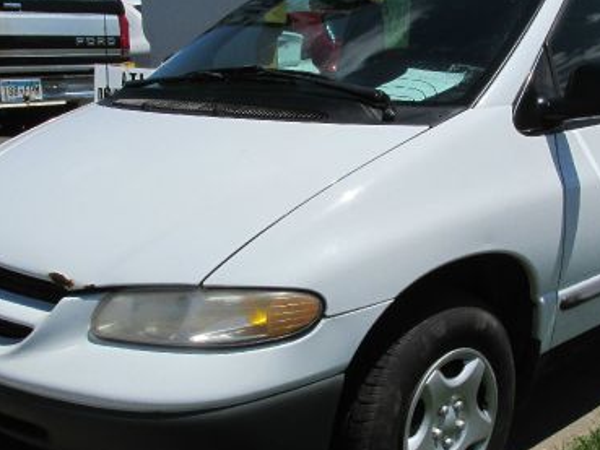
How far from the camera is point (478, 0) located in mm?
2961

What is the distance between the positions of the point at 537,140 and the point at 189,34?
4.05 metres

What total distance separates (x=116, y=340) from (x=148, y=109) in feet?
3.78

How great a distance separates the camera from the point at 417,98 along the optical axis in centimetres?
266

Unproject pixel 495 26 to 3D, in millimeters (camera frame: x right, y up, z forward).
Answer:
(615, 626, 2825)

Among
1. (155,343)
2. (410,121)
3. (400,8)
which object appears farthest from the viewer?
(400,8)

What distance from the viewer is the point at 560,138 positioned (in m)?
2.75

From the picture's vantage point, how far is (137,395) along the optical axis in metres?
2.02

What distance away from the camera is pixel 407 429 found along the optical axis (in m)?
2.34

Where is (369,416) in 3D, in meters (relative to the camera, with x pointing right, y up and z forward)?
(0.17, -0.47, 2.22)

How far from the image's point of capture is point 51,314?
2.16 meters

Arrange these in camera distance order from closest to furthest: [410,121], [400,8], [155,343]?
[155,343] < [410,121] < [400,8]

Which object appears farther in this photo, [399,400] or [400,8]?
[400,8]

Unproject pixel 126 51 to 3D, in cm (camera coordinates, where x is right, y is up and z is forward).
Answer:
(-175, 176, 929)

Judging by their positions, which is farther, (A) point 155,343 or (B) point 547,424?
(B) point 547,424

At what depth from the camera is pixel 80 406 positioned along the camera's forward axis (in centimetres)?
206

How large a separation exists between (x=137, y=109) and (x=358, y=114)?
886 mm

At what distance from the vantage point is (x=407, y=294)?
7.70 ft

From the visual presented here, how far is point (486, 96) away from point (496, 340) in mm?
698

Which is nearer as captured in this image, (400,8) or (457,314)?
(457,314)

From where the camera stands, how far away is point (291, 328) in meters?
2.08

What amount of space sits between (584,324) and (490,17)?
41.6 inches

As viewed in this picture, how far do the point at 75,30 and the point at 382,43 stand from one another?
633cm
